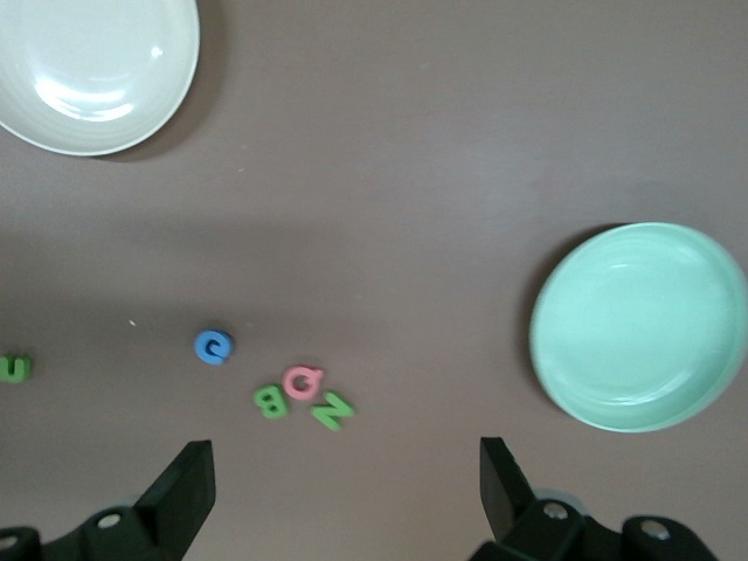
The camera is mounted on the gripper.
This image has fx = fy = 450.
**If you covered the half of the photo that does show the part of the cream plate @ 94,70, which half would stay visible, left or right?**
right

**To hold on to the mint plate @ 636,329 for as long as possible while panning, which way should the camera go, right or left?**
right

